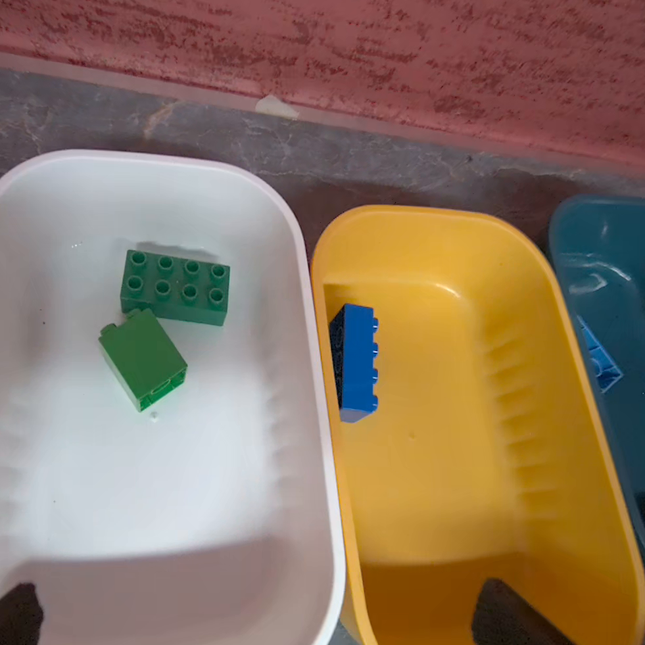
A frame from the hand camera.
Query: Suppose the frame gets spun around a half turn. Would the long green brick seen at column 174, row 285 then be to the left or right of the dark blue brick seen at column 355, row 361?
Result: right
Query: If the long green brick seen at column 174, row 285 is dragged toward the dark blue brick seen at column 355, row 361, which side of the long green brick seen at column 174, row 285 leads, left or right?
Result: right
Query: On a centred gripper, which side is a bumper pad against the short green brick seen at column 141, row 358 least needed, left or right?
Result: right
